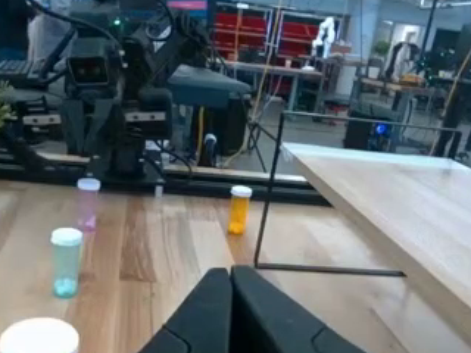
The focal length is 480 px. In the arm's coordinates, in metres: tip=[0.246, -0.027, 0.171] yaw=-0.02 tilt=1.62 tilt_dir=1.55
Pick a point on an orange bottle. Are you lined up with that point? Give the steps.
Orange bottle: at (41, 349)
Spot straight below the gripper: below the image
Gap right in the image ≈ -0.079 m
Gap up in the image ≈ 0.133 m
Image right, in the arm's axes = (cos(yaw), sin(yaw)) = (cos(-0.02), sin(-0.02)) = (1.000, -0.020)
Image up, in the arm's axes = (-sin(yaw), cos(yaw)) = (0.020, 1.000)
Move = gap right × image right + gap up × image up = -0.079 × (1.000, -0.020) + 0.133 × (0.020, 1.000) = (-0.076, 0.135) m
Goal = tip + move = (0.246, -0.027) + (-0.076, 0.135) = (0.170, 0.108) m
Distance to move = √((-0.076)² + 0.135²) = 0.155 m
Lined up (within 0.02 m)? 0.155 ≥ 0.02, so no
